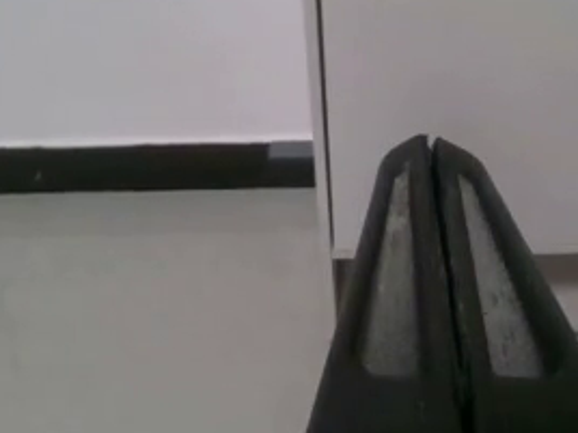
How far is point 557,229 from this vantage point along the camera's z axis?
0.66 m

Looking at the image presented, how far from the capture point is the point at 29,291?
89.1 cm

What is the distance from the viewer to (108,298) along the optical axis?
2.870ft

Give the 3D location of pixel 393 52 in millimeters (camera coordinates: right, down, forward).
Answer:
(82, -129, 546)

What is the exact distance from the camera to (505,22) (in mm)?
526

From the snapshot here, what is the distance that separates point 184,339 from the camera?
0.82 m

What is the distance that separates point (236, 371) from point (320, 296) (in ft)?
0.44

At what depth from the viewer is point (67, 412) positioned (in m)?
0.77

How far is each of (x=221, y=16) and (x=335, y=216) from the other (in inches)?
13.00

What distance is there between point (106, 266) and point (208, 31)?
1.044 ft

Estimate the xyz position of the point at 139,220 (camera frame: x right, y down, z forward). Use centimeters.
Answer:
(-19.7, 0.5, 95.6)

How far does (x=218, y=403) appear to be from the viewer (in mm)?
763

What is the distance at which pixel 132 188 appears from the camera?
1003 millimetres

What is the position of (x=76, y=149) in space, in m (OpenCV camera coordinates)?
(-0.282, -0.090, 0.969)

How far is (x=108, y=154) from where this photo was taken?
97.0 cm

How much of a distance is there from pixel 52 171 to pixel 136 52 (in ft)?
0.72

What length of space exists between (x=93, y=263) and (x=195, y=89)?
0.25 metres

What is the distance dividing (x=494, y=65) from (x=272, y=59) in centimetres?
38.3
